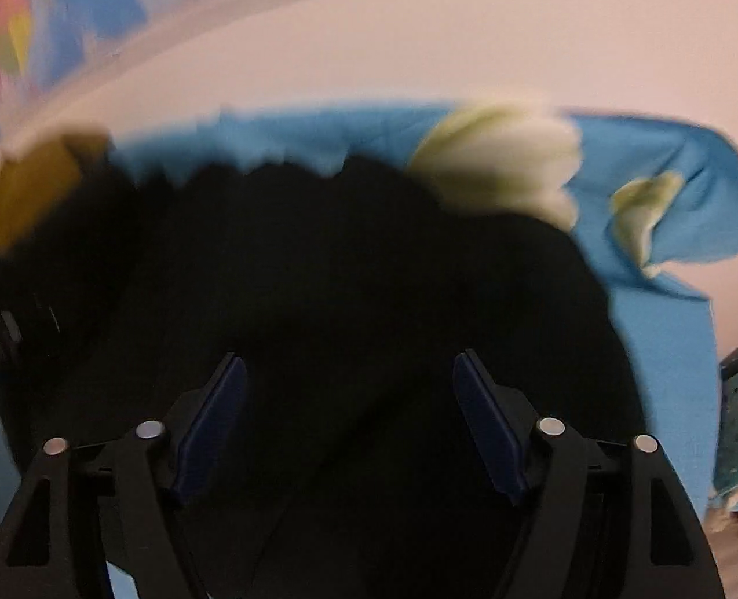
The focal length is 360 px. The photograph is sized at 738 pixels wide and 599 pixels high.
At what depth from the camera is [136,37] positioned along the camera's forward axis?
0.598 ft

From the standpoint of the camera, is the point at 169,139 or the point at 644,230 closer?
the point at 644,230

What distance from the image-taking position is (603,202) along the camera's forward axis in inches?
7.77

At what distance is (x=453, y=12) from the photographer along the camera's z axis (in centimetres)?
14.8

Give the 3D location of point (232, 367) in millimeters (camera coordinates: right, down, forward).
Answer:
(-46, 23, 114)

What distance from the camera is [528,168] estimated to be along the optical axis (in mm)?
204

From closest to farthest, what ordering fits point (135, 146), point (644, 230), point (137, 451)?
point (137, 451), point (644, 230), point (135, 146)

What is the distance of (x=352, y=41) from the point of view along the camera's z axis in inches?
7.07

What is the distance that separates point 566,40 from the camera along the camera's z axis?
0.14m

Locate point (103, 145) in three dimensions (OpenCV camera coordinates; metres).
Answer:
(-0.297, -0.168, 0.295)

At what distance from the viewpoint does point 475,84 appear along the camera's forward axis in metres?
0.18

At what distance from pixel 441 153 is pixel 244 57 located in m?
0.16

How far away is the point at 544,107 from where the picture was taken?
17.9 cm

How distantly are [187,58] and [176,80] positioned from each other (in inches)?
0.96

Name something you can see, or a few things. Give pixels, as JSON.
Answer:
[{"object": "black garment", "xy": [347, 298]}]

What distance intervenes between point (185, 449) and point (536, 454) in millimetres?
82

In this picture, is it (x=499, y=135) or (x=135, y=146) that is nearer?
(x=499, y=135)

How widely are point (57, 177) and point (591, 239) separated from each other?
1.561ft
